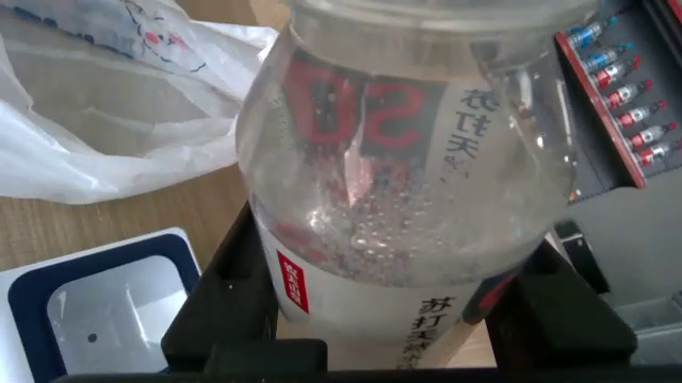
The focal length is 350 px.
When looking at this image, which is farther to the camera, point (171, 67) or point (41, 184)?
point (171, 67)

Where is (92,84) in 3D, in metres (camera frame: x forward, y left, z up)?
(0.276, 0.201, 0.086)

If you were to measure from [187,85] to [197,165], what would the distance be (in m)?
0.141

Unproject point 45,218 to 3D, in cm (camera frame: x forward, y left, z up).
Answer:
(22.3, 19.3, -1.9)

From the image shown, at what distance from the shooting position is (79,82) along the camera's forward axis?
270 millimetres

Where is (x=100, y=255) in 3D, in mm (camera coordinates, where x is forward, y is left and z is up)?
(186, 130, -36)

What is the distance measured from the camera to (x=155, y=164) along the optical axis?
219 millimetres

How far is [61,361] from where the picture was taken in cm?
15.9

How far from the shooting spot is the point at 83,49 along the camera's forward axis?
11.06 inches

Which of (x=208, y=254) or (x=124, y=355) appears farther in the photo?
(x=208, y=254)

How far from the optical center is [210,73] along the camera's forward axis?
35.8 cm

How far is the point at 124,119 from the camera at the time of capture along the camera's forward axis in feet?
0.941

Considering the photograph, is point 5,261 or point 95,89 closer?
point 5,261

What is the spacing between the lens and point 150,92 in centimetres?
31.6

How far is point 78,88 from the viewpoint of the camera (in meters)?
0.267

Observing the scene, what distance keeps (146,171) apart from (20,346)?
4.16 inches

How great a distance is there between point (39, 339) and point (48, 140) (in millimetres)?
100

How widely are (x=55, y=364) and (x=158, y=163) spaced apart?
0.390ft

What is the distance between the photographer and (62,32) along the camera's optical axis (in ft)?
0.891

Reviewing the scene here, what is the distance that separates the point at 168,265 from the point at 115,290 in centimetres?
3.2

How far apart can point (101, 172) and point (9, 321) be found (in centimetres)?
8.5
